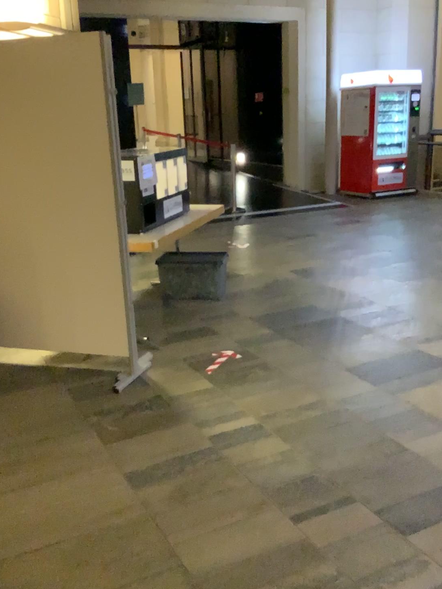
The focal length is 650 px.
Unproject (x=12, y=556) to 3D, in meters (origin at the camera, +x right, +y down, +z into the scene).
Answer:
(-0.75, 0.94, 2.34)

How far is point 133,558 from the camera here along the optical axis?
230cm

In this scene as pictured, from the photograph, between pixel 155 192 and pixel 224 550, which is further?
pixel 155 192

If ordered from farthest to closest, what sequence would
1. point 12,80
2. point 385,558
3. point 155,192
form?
1. point 155,192
2. point 12,80
3. point 385,558

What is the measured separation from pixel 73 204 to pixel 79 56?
796mm

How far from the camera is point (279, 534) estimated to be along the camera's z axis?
7.83 ft

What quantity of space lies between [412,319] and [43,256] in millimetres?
2602

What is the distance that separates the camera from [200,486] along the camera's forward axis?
8.97 ft

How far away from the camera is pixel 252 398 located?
355cm

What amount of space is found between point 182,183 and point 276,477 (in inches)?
108

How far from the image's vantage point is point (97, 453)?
9.97ft

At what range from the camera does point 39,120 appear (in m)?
3.64

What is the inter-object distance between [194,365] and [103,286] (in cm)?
75

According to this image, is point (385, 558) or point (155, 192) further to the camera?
point (155, 192)

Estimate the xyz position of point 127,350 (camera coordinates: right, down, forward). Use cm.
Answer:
(-56, 34, 391)

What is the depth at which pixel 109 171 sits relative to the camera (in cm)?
357

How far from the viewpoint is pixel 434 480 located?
267 cm

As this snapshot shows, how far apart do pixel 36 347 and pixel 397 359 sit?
2.24 meters

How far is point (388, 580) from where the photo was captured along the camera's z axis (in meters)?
2.13

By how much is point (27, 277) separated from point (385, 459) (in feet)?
7.70

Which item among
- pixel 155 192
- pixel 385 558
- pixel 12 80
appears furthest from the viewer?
pixel 155 192

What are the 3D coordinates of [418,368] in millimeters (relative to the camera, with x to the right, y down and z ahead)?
(1174, 439, 3817)
